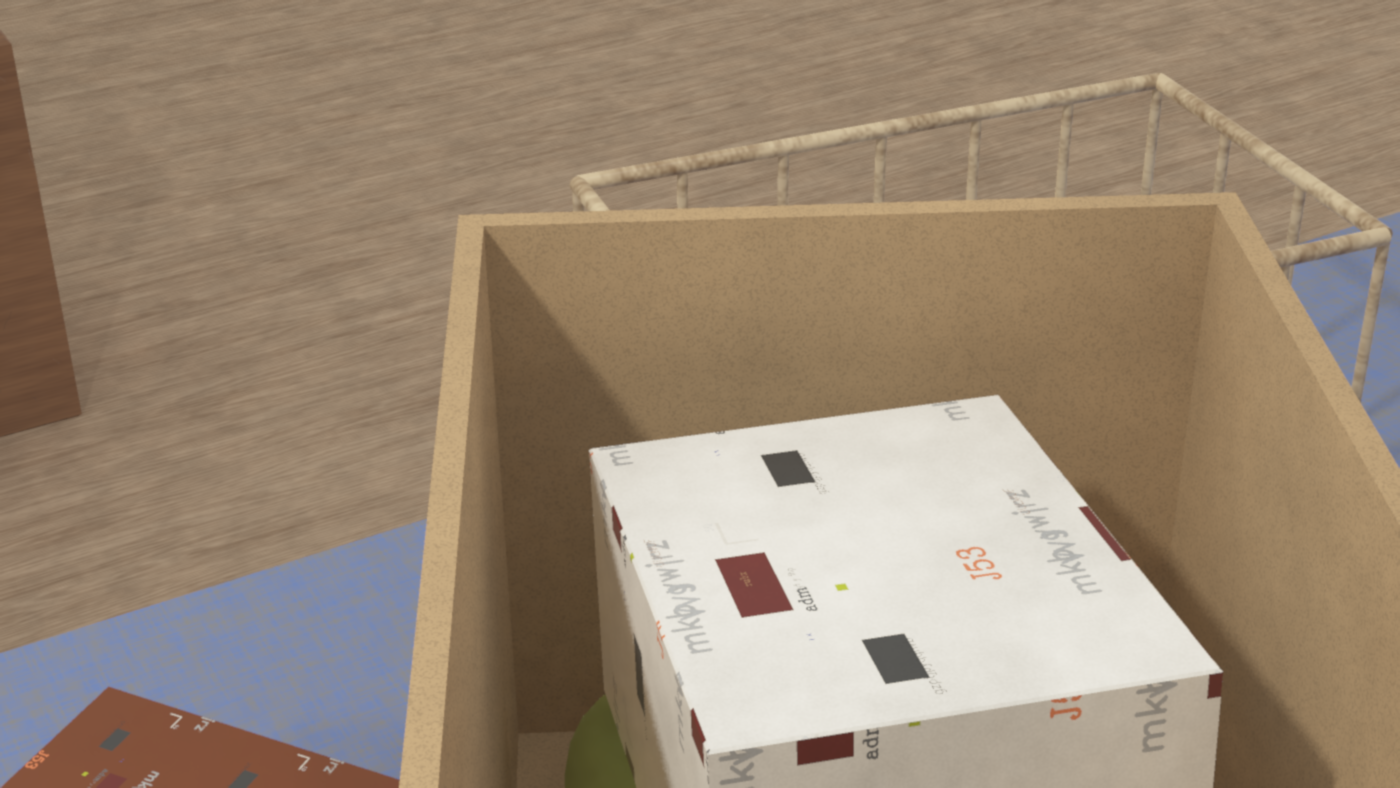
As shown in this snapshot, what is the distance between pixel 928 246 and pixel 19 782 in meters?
0.344

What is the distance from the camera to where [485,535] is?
655 mm

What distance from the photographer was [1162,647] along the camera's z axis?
56.3cm

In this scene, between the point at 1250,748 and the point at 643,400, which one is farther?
the point at 643,400

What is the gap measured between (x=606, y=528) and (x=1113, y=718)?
179 millimetres

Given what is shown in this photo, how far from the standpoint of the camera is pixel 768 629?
577mm

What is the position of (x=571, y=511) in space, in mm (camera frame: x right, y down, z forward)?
(-46, 42, 758)

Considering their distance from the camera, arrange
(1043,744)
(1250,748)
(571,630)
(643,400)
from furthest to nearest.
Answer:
(571,630) → (643,400) → (1250,748) → (1043,744)

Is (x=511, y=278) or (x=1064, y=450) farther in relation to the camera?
(x=1064, y=450)

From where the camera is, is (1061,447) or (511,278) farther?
(1061,447)

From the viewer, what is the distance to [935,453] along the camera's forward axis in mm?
666

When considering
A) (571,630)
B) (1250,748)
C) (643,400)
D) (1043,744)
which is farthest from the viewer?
(571,630)

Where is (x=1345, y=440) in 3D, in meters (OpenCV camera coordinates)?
(0.179, 0.013, 0.588)

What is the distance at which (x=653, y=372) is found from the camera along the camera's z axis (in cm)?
72.9

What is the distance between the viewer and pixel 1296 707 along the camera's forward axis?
2.095ft

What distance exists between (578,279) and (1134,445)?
20.8 cm

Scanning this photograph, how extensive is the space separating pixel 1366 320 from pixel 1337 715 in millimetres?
288

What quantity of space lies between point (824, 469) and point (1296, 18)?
10.486 feet

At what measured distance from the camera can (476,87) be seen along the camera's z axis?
11.172ft

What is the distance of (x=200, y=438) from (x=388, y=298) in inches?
15.15

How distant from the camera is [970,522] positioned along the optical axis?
2.055 ft

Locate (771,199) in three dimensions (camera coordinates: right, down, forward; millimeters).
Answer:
(103, -280, 3056)

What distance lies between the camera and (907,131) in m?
0.920
